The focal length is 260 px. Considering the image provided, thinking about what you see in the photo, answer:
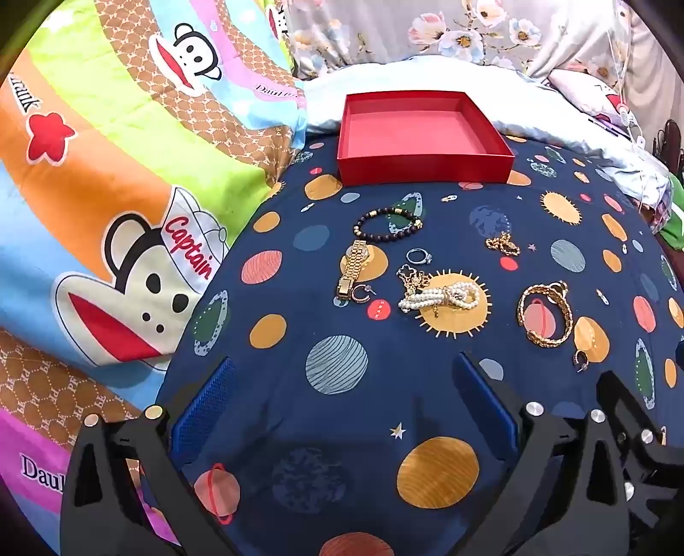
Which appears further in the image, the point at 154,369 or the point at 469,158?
the point at 469,158

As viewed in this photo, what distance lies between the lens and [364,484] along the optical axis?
0.131m

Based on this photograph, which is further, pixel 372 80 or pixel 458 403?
pixel 372 80

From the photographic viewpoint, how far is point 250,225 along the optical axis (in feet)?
1.081

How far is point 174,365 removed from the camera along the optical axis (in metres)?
0.210

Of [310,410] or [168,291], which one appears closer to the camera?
[310,410]

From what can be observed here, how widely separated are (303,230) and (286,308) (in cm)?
10.6

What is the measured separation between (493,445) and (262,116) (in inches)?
22.57

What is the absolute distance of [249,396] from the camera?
182 millimetres

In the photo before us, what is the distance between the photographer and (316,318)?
0.220 m

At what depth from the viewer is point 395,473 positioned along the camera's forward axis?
0.436 feet

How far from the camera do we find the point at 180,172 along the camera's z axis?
24.6 centimetres

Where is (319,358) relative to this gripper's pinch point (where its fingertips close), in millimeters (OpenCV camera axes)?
(-17, 27, 65)

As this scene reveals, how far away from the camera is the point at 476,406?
0.277ft

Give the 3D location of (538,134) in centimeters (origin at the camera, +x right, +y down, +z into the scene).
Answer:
(42.5, -31.0, 38.7)

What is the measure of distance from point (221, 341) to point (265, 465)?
0.118 meters

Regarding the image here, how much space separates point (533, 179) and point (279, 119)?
18.00 inches

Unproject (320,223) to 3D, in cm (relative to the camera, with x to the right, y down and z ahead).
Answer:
(-2.5, -6.3, 30.2)

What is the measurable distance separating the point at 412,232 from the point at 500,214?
0.377 feet

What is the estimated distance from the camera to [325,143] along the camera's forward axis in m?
0.480

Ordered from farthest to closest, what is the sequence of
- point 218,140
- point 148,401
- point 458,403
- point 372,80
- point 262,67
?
point 372,80 → point 262,67 → point 218,140 → point 148,401 → point 458,403

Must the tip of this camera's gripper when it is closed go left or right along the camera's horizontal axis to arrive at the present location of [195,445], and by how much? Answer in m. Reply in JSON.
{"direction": "left", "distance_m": 0.050}

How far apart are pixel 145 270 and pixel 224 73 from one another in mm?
514

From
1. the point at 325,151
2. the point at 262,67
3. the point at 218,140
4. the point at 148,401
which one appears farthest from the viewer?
the point at 262,67

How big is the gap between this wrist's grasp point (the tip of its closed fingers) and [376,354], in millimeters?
70

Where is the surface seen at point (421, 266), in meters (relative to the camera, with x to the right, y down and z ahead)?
(0.074, -0.011, 0.239)

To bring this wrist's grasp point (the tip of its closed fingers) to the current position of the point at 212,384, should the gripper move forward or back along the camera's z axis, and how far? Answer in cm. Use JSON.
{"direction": "back", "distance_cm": 4.2}
